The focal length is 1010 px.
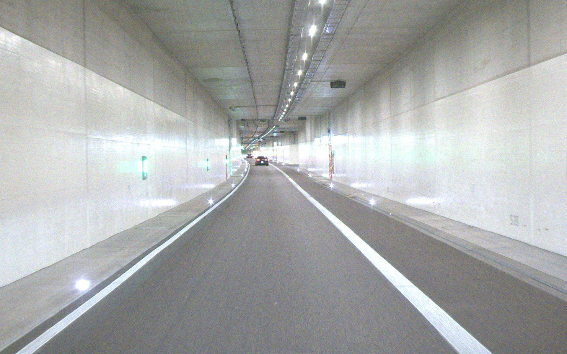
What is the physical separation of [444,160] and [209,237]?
912 cm

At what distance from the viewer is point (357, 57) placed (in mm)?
34096

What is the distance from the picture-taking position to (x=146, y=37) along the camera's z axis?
23.7m

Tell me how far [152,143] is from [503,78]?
29.5ft

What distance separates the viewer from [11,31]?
11.9 m

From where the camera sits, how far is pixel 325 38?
2860 cm

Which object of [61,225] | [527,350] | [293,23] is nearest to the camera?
[527,350]

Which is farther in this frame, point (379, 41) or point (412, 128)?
point (412, 128)

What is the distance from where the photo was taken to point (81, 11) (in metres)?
16.0

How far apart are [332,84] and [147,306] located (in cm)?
3627

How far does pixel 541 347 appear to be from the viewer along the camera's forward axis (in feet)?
28.0

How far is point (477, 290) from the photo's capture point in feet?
40.0

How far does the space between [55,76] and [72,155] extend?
4.93ft

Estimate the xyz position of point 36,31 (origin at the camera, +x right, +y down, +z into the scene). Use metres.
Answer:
(-3.19, -1.84, 13.16)

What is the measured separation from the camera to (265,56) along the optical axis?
33383 millimetres

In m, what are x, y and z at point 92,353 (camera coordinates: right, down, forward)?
(-1.51, 1.42, 8.06)

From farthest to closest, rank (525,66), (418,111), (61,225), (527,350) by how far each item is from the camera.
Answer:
(418,111)
(525,66)
(61,225)
(527,350)

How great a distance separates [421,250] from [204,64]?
19.3 m

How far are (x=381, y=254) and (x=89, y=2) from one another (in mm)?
6384

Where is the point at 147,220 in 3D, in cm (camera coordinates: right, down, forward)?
(-309, 107, 2326)

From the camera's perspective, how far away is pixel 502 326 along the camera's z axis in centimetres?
951

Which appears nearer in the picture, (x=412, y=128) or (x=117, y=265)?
(x=117, y=265)

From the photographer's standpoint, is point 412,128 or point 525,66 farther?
point 412,128
